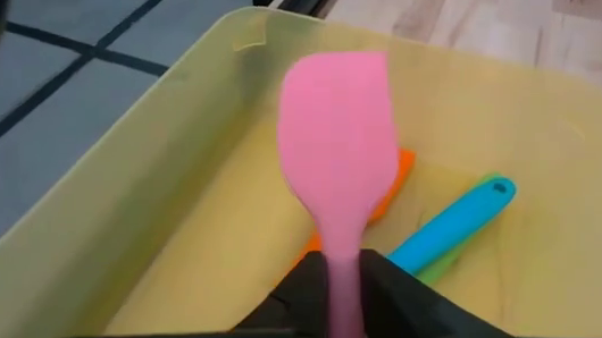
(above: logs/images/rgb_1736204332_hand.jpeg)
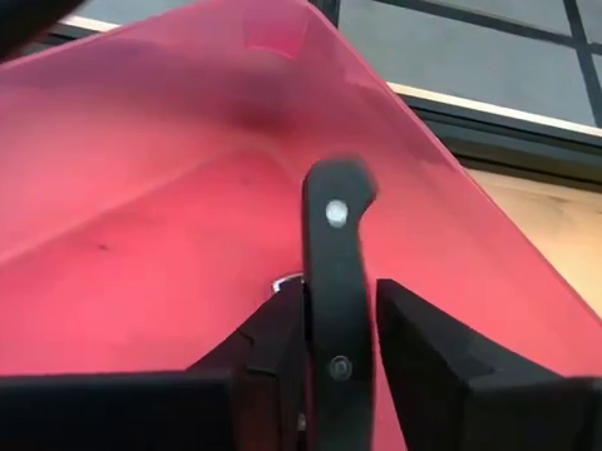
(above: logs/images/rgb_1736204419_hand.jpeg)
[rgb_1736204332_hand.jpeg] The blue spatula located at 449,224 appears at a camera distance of 16.0 cm.
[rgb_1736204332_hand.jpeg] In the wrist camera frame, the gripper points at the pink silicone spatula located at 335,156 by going up.
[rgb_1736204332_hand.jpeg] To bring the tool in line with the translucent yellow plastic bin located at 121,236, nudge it left.
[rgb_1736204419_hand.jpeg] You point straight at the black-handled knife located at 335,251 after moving 0.4 cm to the left and 1.7 cm up.
